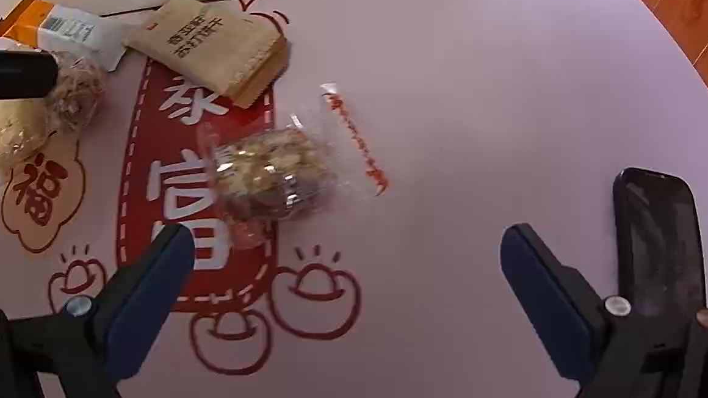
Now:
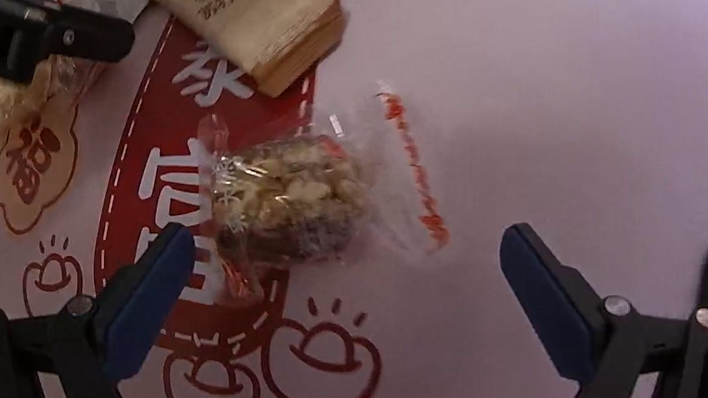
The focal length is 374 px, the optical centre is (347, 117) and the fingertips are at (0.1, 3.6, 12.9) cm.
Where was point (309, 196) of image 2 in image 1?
[286, 164]
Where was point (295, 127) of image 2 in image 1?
[263, 129]
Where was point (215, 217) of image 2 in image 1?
[219, 194]
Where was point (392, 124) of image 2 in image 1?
[335, 113]
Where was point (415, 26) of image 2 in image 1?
[344, 45]
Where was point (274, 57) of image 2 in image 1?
[241, 80]
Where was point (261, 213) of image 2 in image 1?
[255, 180]
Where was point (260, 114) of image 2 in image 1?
[236, 123]
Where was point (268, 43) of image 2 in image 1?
[235, 71]
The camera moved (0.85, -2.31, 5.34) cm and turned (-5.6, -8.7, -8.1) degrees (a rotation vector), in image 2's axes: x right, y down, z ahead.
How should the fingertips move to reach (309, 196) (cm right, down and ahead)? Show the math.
In image 1: (286, 164)
Lens distortion: small
Corrected for the turn = (286, 164) rotated by (5.6, 8.7, 8.1) degrees = (340, 122)
Parallax in y = 122 - 196 = -74 px
Pixels from centre = 122 - 117 = 5 px
Depth = (focal length * move down - pixels from centre * move ahead) / parallax = (374 * (-2.31) - 5 * 5.34) / (-74) = (-863.94 - 26.7) / (-74) = -890.64 / (-74) = 12.0 cm
Right of the camera = (x - centre x) * depth / focal length = (309 - 347) * 12.0 / 374 = -1.2 cm
Down from the camera = (y - centre y) * depth / focal length = (196 - 117) * 12.0 / 374 = 2.5 cm
From the fingertips = (right, down, depth) - fingertips = (-1.2, 2.5, 12.0) - (0.1, 3.6, 12.9) = (-1.3, -1.1, -0.9) cm
Would the fingertips close on that exact spot? maybe
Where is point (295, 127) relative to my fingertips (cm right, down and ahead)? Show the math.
In image 1: (263, 129)
Lens distortion: small
Corrected for the turn = (263, 129) rotated by (5.6, 8.7, 8.1) degrees = (323, 85)
Parallax in y = 85 - 127 = -42 px
Pixels from centre = 85 - 117 = -32 px
Depth = (focal length * move down - pixels from centre * move ahead) / parallax = (374 * (-2.31) - (-32) * 5.34) / (-42) = (-863.94 - (-170.88)) / (-42) = -693.06 / (-42) = 16.5 cm
Right of the camera = (x - centre x) * depth / focal length = (295 - 347) * 16.5 / 374 = -2.3 cm
Down from the camera = (y - centre y) * depth / focal length = (127 - 117) * 16.5 / 374 = 0.4 cm
From the fingertips = (right, down, depth) - fingertips = (-2.3, 0.4, 16.5) - (0.1, 3.6, 12.9) = (-2.4, -3.2, 3.6) cm
Would the fingertips close on that exact spot? no
